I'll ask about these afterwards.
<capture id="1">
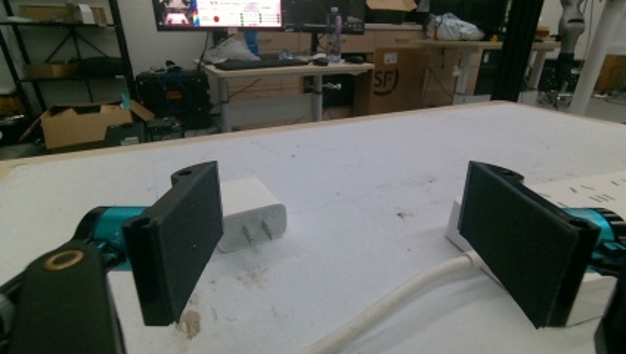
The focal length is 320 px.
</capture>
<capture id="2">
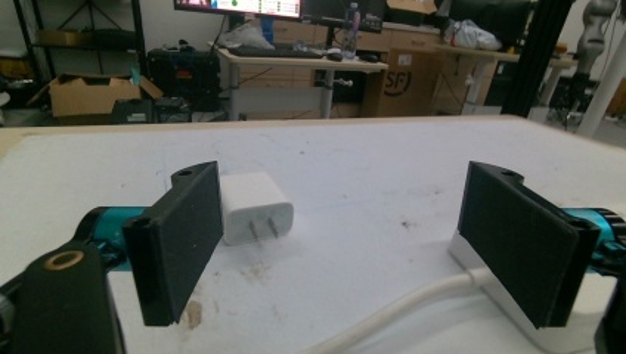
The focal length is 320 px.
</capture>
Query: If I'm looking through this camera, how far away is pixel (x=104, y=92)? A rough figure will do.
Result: 205 cm
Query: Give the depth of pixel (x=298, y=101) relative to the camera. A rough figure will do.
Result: 201 cm
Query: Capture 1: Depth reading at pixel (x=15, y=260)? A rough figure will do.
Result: 20 cm
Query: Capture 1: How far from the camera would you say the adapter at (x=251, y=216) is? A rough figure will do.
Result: 21 cm
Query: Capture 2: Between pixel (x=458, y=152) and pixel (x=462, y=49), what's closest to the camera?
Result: pixel (x=458, y=152)
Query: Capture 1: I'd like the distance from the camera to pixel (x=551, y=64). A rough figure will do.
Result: 265 cm
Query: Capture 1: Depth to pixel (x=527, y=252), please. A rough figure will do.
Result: 8 cm
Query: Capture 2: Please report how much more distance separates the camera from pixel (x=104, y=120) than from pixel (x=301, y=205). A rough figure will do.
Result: 185 cm
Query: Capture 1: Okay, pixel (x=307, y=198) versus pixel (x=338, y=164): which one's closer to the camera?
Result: pixel (x=307, y=198)
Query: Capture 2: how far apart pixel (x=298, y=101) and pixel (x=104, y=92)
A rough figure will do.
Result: 126 cm
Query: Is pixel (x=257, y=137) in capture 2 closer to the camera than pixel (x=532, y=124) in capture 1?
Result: yes
